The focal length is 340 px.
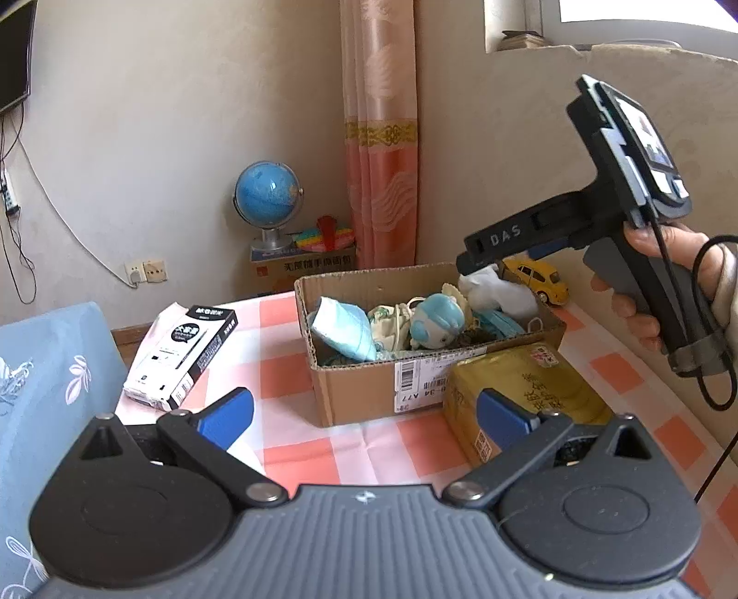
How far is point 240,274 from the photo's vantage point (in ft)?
4.084

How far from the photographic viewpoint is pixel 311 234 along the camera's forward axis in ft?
3.706

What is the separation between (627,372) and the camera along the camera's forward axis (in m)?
0.294

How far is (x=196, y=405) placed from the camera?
0.293 m

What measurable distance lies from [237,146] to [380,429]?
1.087 meters

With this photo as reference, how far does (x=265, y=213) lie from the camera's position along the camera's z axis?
0.974 m

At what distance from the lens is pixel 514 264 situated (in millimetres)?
457

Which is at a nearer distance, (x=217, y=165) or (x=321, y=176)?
(x=217, y=165)

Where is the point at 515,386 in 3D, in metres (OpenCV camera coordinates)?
(0.104, 0.053, 0.219)

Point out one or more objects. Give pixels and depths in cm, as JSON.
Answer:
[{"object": "gold tissue pack", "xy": [521, 392], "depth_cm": 21.4}, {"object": "white cloth", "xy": [496, 287], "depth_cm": 31.1}, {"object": "cardboard box", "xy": [364, 392], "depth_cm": 24.9}, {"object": "black-and-white carton", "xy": [184, 352], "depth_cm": 32.6}, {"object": "yellow toy car", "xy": [537, 276], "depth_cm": 42.2}, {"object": "blue face mask", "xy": [343, 330], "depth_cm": 27.4}]

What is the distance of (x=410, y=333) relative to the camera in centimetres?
32.1

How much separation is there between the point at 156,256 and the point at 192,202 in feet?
0.827

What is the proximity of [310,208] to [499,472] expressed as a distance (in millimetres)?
1230

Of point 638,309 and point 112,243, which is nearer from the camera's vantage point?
point 638,309

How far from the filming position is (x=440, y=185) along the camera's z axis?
0.757m

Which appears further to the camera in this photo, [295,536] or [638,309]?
[638,309]

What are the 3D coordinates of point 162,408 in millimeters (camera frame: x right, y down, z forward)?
(-194, 95, 278)

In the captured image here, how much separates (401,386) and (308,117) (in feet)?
3.552
